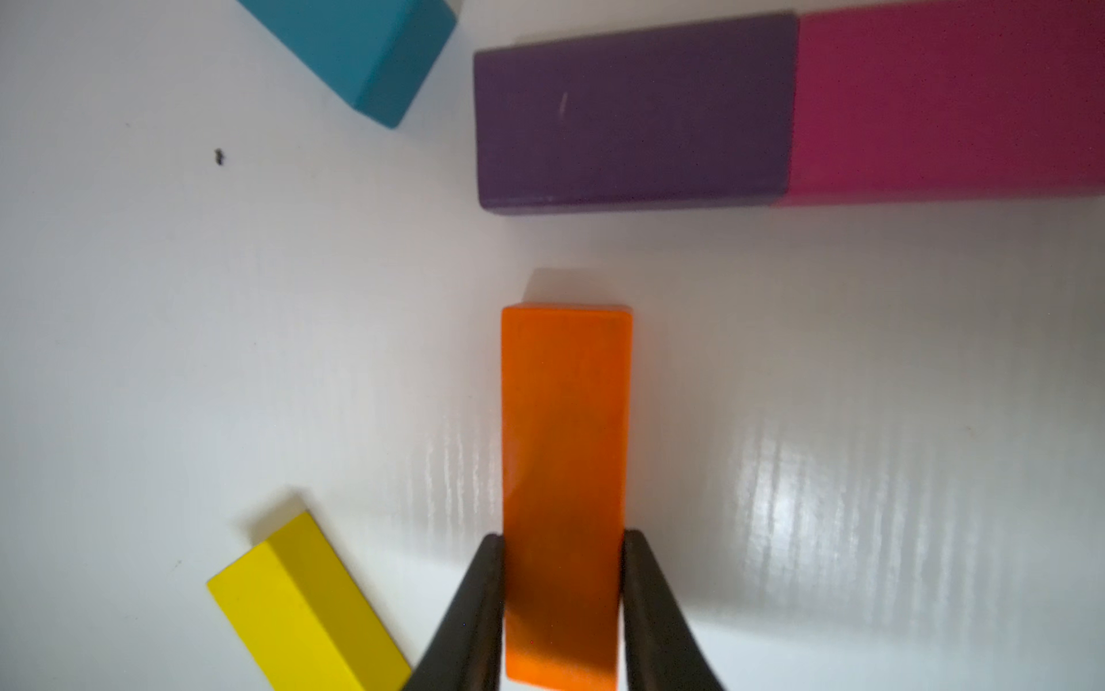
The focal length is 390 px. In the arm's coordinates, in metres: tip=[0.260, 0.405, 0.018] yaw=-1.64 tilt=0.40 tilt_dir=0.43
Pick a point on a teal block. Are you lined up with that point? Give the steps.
Teal block: at (358, 48)
Spot straight below the gripper: (555, 563)
Offset right in the picture ≈ -0.044 m
Offset up in the picture ≈ 0.112 m
Picture right, in the arm's axes = (cos(yaw), sin(yaw)) = (cos(-1.64), sin(-1.64)) = (-0.069, -0.998)
Picture up, in the arm's axes = (-sin(yaw), cos(yaw)) = (0.998, -0.069)
Move = offset right × picture right + offset up × picture up = -0.044 × (-0.069, -0.998) + 0.112 × (0.998, -0.069) = (0.115, 0.036) m
Target = tip + move = (0.260, 0.405) + (0.115, 0.036) = (0.375, 0.441) m
Distance to move = √(0.115² + 0.036²) = 0.121 m
Lined up (within 0.02 m)? 0.121 ≥ 0.02, so no
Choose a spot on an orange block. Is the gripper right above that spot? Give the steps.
Orange block: at (566, 478)
Spot straight below the gripper: (555, 563)
Offset right in the picture ≈ 0.004 m
Offset up in the picture ≈ 0.025 m
Picture right, in the arm's axes = (cos(yaw), sin(yaw)) = (cos(-1.64), sin(-1.64)) = (-0.069, -0.998)
Picture up, in the arm's axes = (-sin(yaw), cos(yaw)) = (0.998, -0.069)
Move = offset right × picture right + offset up × picture up = 0.004 × (-0.069, -0.998) + 0.025 × (0.998, -0.069) = (0.025, -0.006) m
Target = tip + move = (0.260, 0.405) + (0.025, -0.006) = (0.285, 0.399) m
Distance to move = √(0.025² + (-0.006)²) = 0.026 m
Lined up (within 0.02 m)? 0.026 ≥ 0.02, so no
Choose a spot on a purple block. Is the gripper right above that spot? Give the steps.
Purple block: at (635, 113)
Spot straight below the gripper: (555, 563)
Offset right in the picture ≈ 0.017 m
Offset up in the picture ≈ 0.094 m
Picture right, in the arm's axes = (cos(yaw), sin(yaw)) = (cos(-1.64), sin(-1.64)) = (-0.069, -0.998)
Picture up, in the arm's axes = (-sin(yaw), cos(yaw)) = (0.998, -0.069)
Move = offset right × picture right + offset up × picture up = 0.017 × (-0.069, -0.998) + 0.094 × (0.998, -0.069) = (0.093, -0.023) m
Target = tip + move = (0.260, 0.405) + (0.093, -0.023) = (0.353, 0.382) m
Distance to move = √(0.093² + (-0.023)²) = 0.096 m
Lined up (within 0.02 m)? 0.096 ≥ 0.02, so no
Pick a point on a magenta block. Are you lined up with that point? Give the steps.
Magenta block: at (950, 101)
Spot straight below the gripper: (555, 563)
Offset right in the picture ≈ 0.069 m
Offset up in the picture ≈ 0.093 m
Picture right, in the arm's axes = (cos(yaw), sin(yaw)) = (cos(-1.64), sin(-1.64)) = (-0.069, -0.998)
Picture up, in the arm's axes = (-sin(yaw), cos(yaw)) = (0.998, -0.069)
Move = offset right × picture right + offset up × picture up = 0.069 × (-0.069, -0.998) + 0.093 × (0.998, -0.069) = (0.088, -0.075) m
Target = tip + move = (0.260, 0.405) + (0.088, -0.075) = (0.348, 0.330) m
Distance to move = √(0.088² + (-0.075)²) = 0.116 m
Lined up (within 0.02 m)? 0.116 ≥ 0.02, so no
